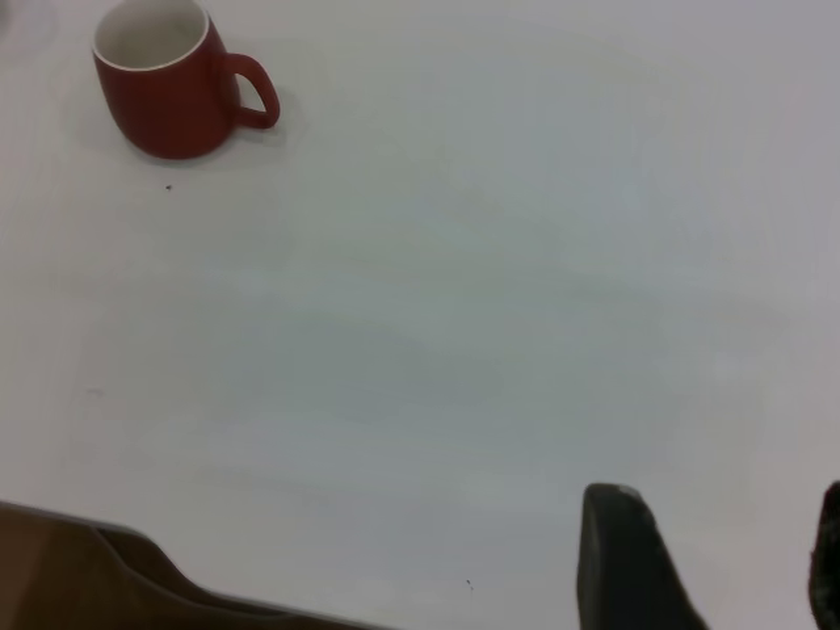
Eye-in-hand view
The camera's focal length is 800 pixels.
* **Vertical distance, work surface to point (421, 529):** 0.0 cm.
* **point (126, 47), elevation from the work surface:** 6.7 cm.
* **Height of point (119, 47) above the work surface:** 6.9 cm.
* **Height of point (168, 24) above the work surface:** 7.1 cm.
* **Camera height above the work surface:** 46.0 cm.
